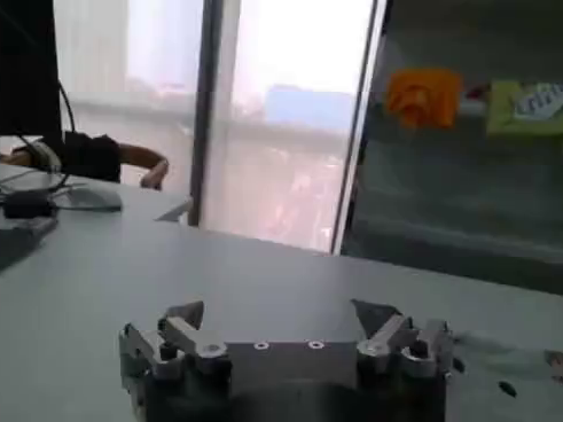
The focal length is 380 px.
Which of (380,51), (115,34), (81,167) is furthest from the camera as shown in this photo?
(115,34)

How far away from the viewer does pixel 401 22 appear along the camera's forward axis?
1.37 meters

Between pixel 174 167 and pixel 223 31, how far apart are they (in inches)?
26.39

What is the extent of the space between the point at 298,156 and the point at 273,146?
12.5 centimetres

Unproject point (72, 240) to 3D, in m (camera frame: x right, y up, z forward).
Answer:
(-0.299, -0.042, 0.522)

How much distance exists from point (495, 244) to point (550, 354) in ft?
2.45

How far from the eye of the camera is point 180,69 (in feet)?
5.74

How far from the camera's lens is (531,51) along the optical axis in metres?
1.34

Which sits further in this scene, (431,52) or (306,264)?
(431,52)

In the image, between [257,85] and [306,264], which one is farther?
[257,85]

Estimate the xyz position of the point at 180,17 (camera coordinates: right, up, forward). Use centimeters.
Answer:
(-46.1, 87.8, 169.7)

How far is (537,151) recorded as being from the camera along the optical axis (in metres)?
1.37

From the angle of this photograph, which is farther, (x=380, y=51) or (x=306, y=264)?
(x=380, y=51)

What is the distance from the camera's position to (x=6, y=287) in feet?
1.24

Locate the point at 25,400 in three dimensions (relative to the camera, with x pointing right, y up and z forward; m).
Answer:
(-0.178, -0.132, 0.248)

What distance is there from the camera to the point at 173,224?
646 mm

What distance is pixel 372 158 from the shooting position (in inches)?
57.21

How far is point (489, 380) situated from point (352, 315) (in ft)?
0.45

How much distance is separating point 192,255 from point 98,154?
51.08 inches

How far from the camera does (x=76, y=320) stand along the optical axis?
1.124 ft

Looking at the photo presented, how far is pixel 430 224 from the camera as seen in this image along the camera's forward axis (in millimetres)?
1151

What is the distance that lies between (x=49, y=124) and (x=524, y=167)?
149.8 cm

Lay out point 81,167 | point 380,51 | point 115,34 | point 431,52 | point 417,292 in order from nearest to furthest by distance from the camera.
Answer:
point 417,292 → point 380,51 → point 431,52 → point 81,167 → point 115,34
